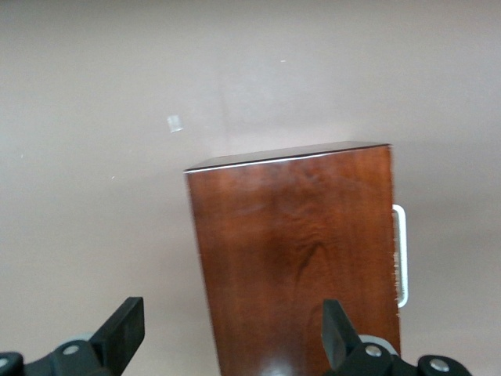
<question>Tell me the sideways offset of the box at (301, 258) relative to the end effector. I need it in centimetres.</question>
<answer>Should be 7.3 cm right.</answer>
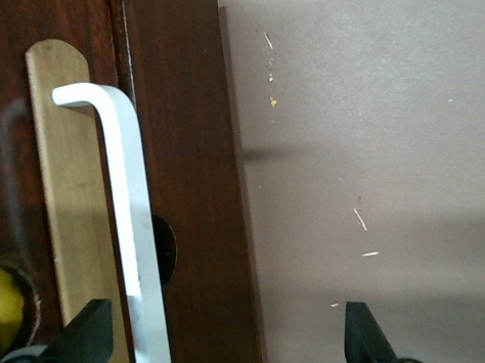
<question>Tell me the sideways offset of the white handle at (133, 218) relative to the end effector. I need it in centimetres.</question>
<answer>Should be 3.5 cm left.</answer>
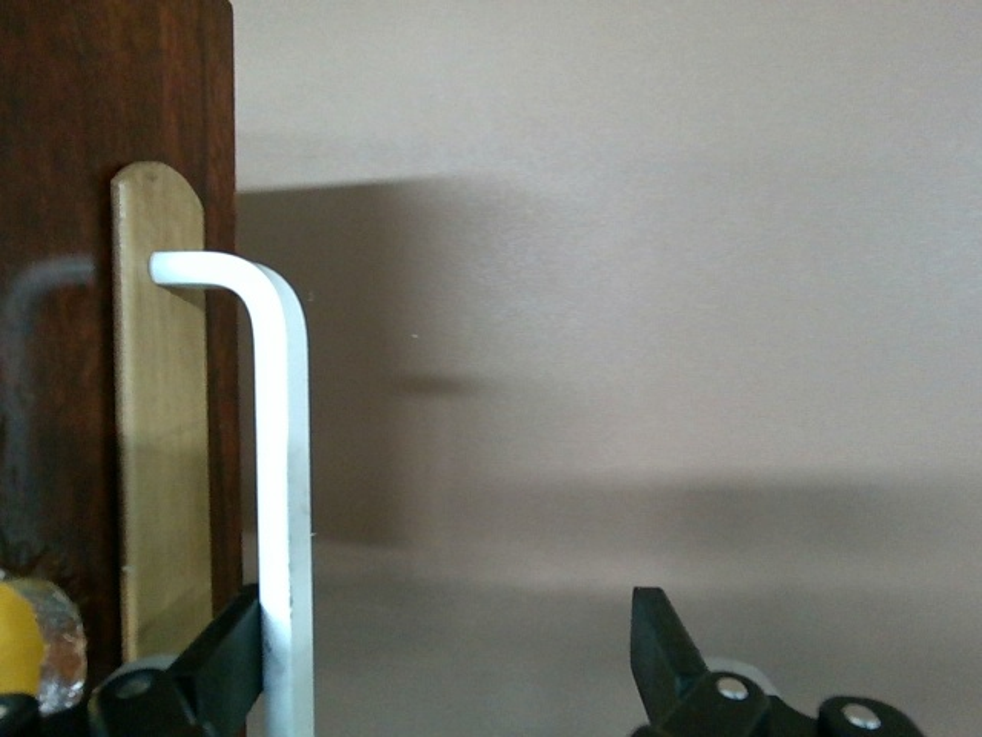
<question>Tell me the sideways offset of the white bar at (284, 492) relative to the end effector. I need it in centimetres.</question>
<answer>Should be 3.6 cm left.</answer>
